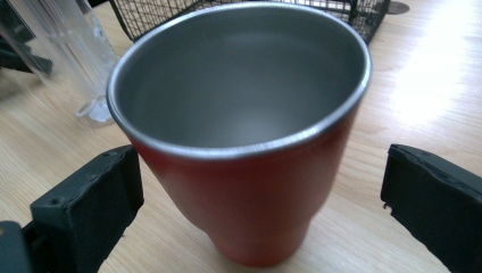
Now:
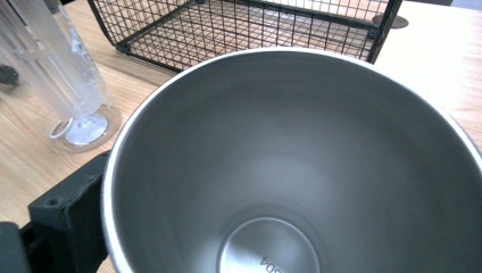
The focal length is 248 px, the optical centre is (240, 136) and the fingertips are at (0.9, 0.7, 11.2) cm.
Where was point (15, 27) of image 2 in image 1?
[51, 17]
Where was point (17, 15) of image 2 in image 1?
[54, 8]
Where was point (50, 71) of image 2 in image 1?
[77, 53]
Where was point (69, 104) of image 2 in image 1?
[92, 83]
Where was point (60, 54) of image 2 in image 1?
[85, 38]
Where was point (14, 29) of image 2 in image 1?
[50, 17]
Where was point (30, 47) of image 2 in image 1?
[60, 31]
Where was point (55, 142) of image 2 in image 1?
[80, 119]
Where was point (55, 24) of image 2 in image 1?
[81, 16]
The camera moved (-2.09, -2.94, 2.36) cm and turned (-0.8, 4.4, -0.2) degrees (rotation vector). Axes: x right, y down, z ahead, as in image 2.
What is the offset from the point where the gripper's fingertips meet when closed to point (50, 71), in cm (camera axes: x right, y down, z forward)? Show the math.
In image 1: (77, 53)
Lens distortion: small
Corrected for the turn = (77, 53) rotated by (0.8, -4.4, 0.2) degrees = (48, 44)
Shift in y = 44 - 71 = -27 px
Pixels from centre = 44 - 136 = -92 px
Depth = (focal length * move down - pixels from centre * move ahead) / shift = (248 * (-2.94) - (-92) * 2.36) / (-27) = (-729.12 - (-217.12)) / (-27) = -512 / (-27) = 19.0 cm
Right of the camera ~ -14.7 cm
Down from the camera ~ -5.1 cm
Offset = (right, down, depth) - fingertips = (-14.7, -5.1, 19.0) - (0.9, 0.7, 11.2) = (-15.6, -5.8, 7.8) cm
Between the fingers? no
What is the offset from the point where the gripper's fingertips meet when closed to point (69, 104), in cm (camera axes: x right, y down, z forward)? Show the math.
In image 1: (92, 83)
Lens distortion: small
Corrected for the turn = (92, 83) rotated by (0.8, -4.4, 0.2) degrees = (65, 76)
Shift in y = 76 - 104 = -28 px
Pixels from centre = 76 - 136 = -60 px
Depth = (focal length * move down - pixels from centre * move ahead) / shift = (248 * (-2.94) - (-60) * 2.36) / (-28) = (-729.12 - (-141.6)) / (-28) = -587.52 / (-28) = 21.0 cm
Right of the camera ~ -14.6 cm
Down from the camera ~ -2.8 cm
Offset = (right, down, depth) - fingertips = (-14.6, -2.8, 21.0) - (0.9, 0.7, 11.2) = (-15.5, -3.5, 9.8) cm
Between the fingers? no
